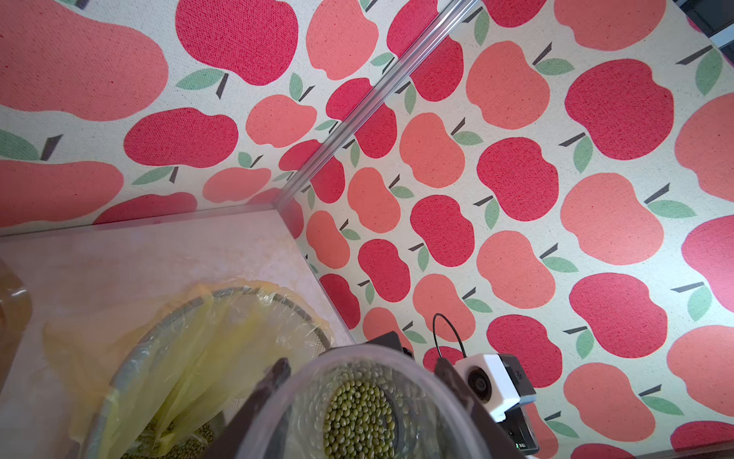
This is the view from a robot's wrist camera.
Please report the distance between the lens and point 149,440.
13 inches.
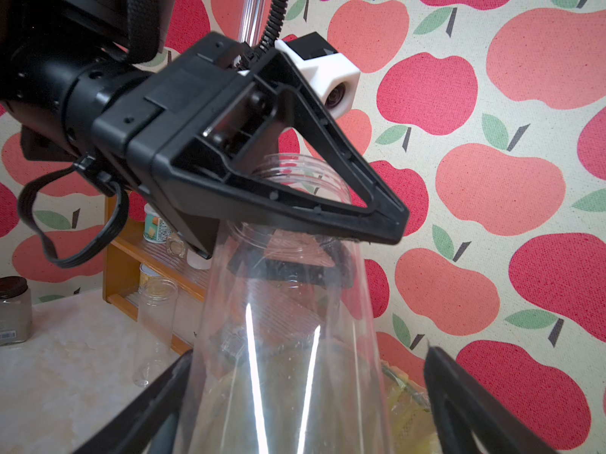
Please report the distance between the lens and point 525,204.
17 inches.
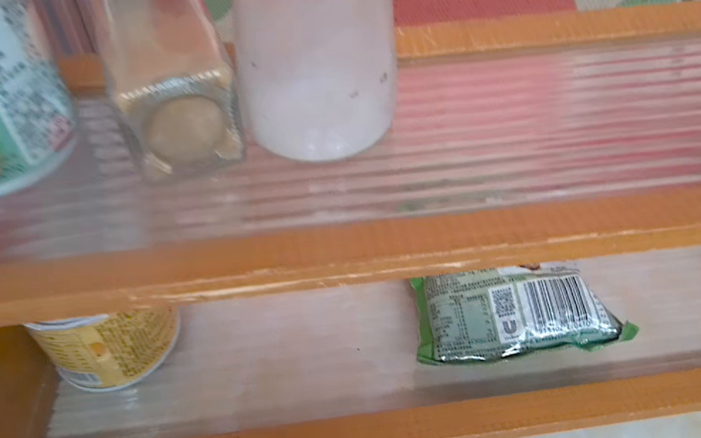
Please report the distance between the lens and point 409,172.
8 inches.
